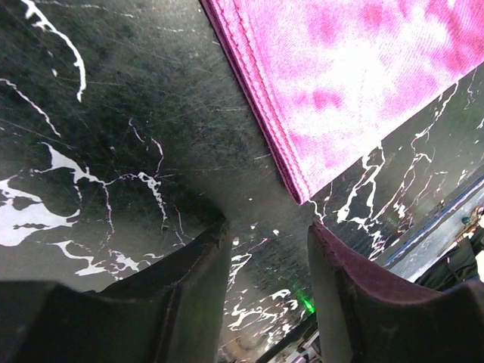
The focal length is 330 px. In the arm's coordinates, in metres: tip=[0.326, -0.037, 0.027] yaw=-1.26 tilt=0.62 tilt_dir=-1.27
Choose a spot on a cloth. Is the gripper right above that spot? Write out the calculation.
Cloth: pixel (344, 63)
Going straight down, the gripper lands at: (254, 206)
Offset right in the image ≈ 0.043 m
Offset up in the image ≈ 0.061 m
Image right, in the arm's axes = (cos(yaw), sin(yaw)) = (cos(-1.26), sin(-1.26)) = (0.306, -0.952)
Image up, in the arm's axes = (-sin(yaw), cos(yaw)) = (0.952, 0.306)
Move = offset right * image right + offset up * image up = 0.043 * (0.306, -0.952) + 0.061 * (0.952, 0.306) = (0.071, -0.022) m
New position = tip + move = (0.326, -0.037) + (0.071, -0.022) = (0.397, -0.059) m
Distance to move = sqrt(0.071^2 + (-0.022)^2) = 0.074 m
Lined up (within 0.02 m)? 0.074 >= 0.02, so no
